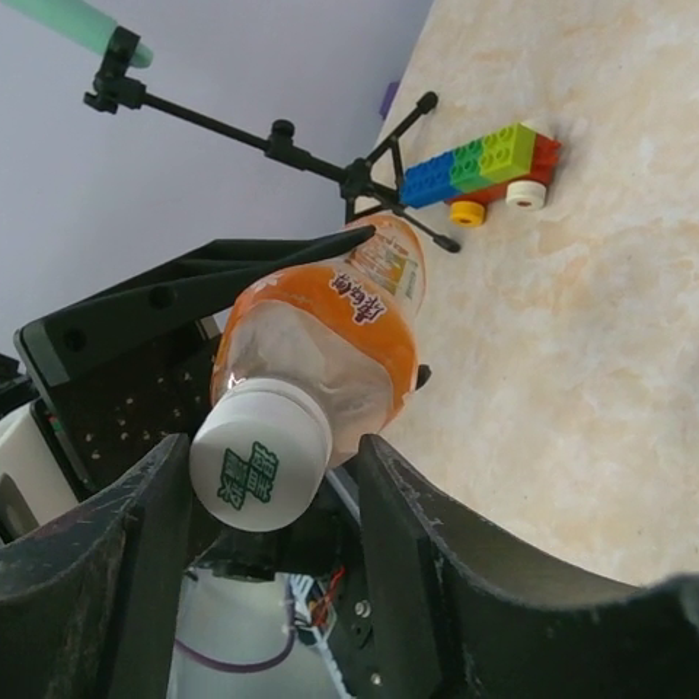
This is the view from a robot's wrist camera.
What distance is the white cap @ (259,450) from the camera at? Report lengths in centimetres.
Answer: 13.8 cm
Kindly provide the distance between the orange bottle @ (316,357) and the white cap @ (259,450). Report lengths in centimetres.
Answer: 4.0 cm
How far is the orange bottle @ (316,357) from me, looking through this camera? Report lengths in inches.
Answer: 6.7 in
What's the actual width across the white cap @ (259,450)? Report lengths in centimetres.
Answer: 2.9 cm
